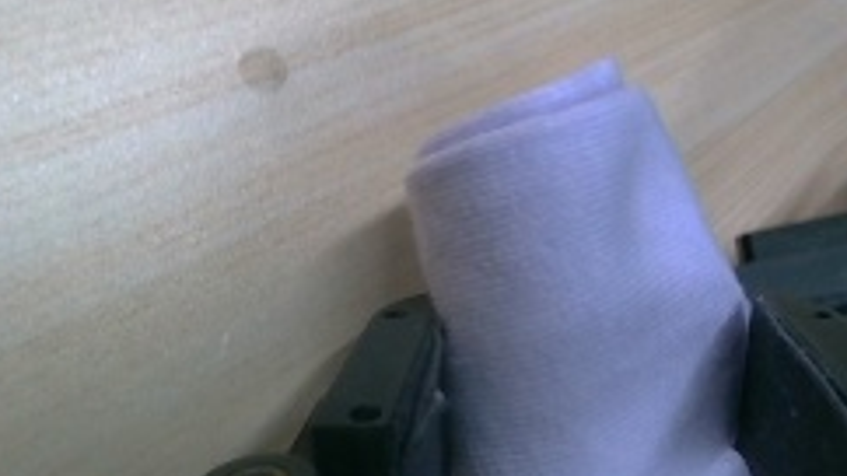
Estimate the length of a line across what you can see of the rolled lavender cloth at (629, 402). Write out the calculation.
Actual span: about 3.5 cm
Edges: (456, 442), (739, 377)
Span in pixels = sqrt((739 - 456)^2 + (442 - 377)^2) = 290 px
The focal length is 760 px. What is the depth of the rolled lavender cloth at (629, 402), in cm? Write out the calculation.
Distance = focal length * actual span / span in pixels = 760 * 3.5 / 290 = 9.2 cm
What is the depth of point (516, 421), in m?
0.082
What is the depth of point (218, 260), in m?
0.097
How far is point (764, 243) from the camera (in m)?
0.125
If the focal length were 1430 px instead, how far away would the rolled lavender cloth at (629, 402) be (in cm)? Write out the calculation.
Distance = focal length * actual span / span in pixels = 1430 * 3.5 / 290 = 17.3 cm
